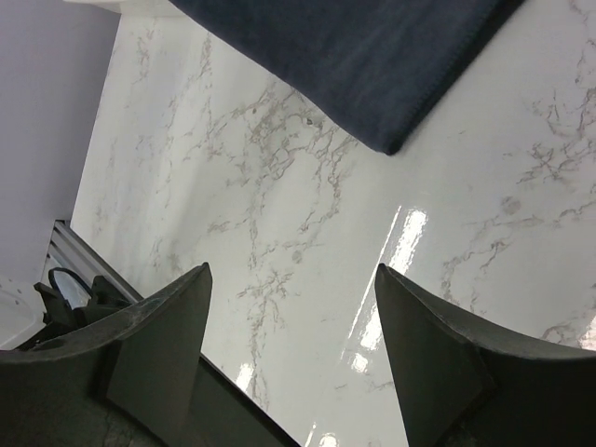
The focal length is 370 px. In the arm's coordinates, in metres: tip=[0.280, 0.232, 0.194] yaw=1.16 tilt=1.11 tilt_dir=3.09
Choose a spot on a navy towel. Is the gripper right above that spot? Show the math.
Navy towel: at (375, 62)
Where the gripper would land: (424, 271)
Offset right in the picture ~ -0.026 m
Offset up in the picture ~ 0.182 m
Picture right, in the arm's axes = (cos(yaw), sin(yaw)) = (cos(1.16), sin(1.16)) = (0.399, 0.917)
Picture up, in the arm's axes = (-sin(yaw), cos(yaw)) = (-0.917, 0.399)
Move = offset right * picture right + offset up * picture up = -0.026 * (0.399, 0.917) + 0.182 * (-0.917, 0.399) = (-0.177, 0.049) m
Goal = tip + move = (0.280, 0.232) + (-0.177, 0.049) = (0.103, 0.281) m
Distance to move = sqrt((-0.177)**2 + 0.049**2) = 0.184 m
Lined up (within 0.02 m)? 0.184 >= 0.02, so no
